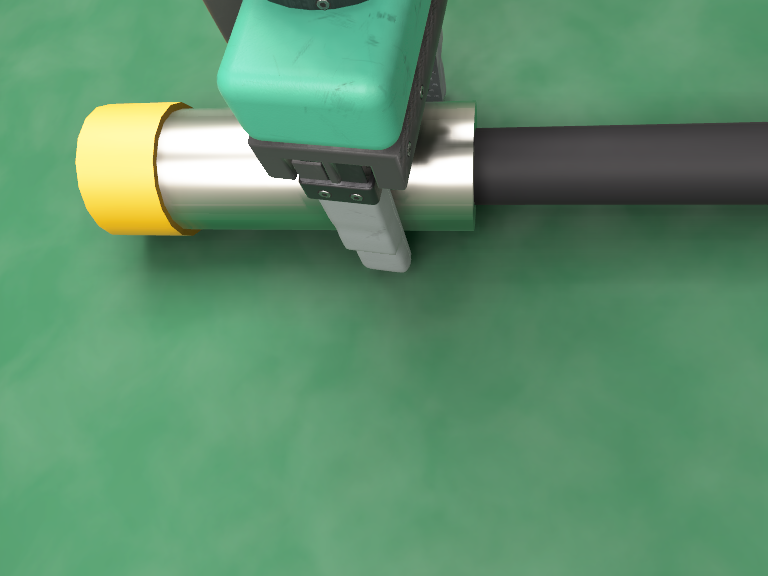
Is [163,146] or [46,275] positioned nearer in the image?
[163,146]

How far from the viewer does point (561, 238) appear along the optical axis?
0.28 metres

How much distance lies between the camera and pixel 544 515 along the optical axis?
24.0 cm

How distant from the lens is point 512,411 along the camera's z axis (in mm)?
255

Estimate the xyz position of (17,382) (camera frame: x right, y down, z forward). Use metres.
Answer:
(-0.174, 0.045, 0.300)

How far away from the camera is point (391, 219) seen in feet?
0.77

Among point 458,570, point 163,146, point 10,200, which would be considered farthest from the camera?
point 10,200

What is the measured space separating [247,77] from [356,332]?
0.14m

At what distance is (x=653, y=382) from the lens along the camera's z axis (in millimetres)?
249

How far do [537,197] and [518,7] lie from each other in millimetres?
129

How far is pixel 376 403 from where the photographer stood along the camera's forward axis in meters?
0.27

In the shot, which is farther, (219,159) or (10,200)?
(10,200)

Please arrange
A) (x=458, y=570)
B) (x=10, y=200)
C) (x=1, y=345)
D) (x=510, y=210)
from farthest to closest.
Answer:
(x=10, y=200) → (x=1, y=345) → (x=510, y=210) → (x=458, y=570)

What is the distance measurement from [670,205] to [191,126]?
0.21m

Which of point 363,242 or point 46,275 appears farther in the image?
point 46,275

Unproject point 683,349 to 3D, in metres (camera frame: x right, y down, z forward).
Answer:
(0.119, 0.024, 0.252)

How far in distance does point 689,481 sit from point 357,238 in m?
0.15

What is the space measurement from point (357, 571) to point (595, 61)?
0.25 m

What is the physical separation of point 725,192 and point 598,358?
7.9 centimetres

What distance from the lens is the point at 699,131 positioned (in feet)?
0.79

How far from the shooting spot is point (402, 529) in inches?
9.71

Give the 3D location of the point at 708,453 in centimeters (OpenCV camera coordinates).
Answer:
(12.2, 6.2, 23.7)

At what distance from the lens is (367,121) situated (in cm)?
16.3
